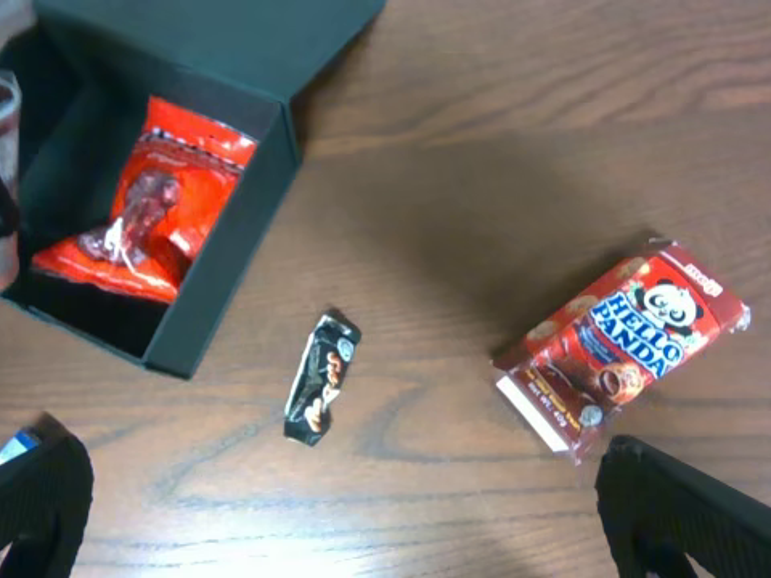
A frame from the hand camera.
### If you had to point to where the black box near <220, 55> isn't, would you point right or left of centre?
right

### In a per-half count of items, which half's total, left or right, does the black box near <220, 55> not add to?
right

